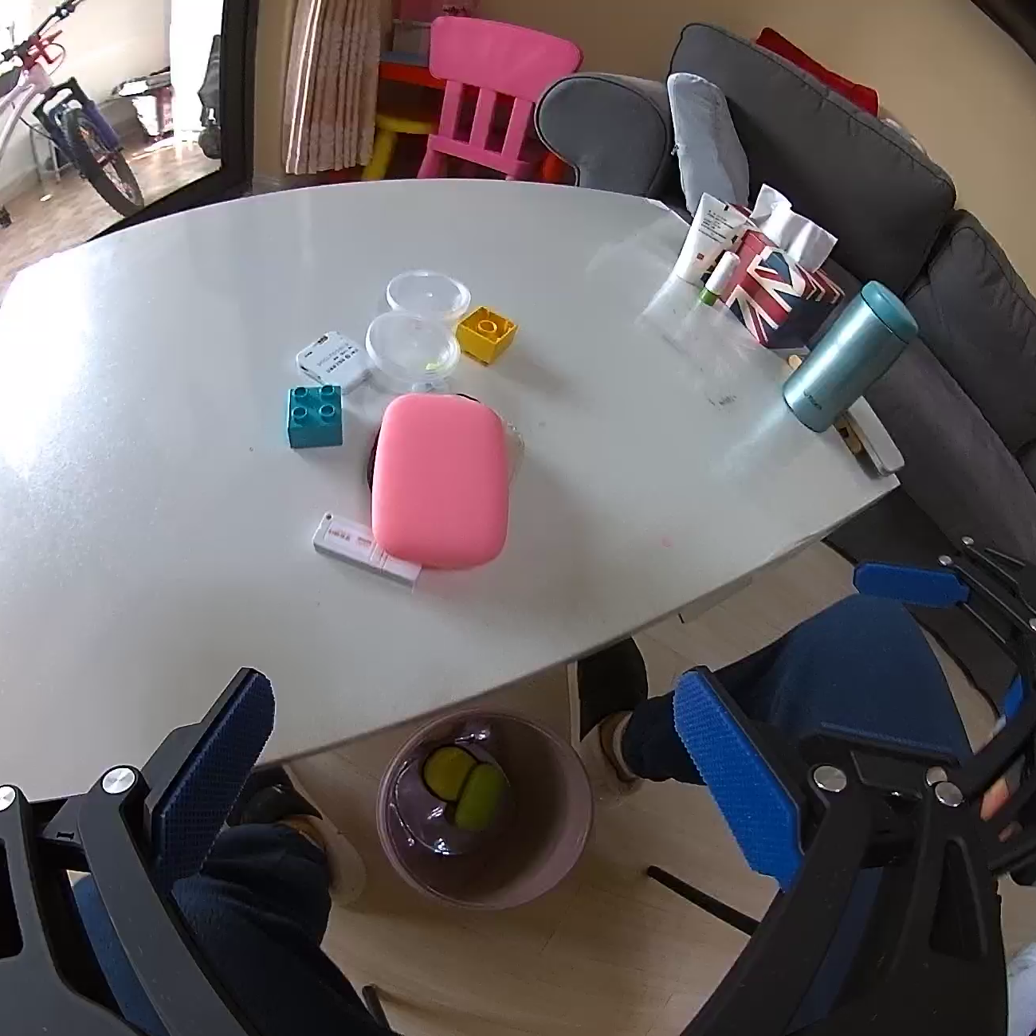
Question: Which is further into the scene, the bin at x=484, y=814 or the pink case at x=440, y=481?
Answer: bin

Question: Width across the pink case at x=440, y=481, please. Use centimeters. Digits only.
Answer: 6.9

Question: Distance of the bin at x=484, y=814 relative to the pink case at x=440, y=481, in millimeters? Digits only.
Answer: 497

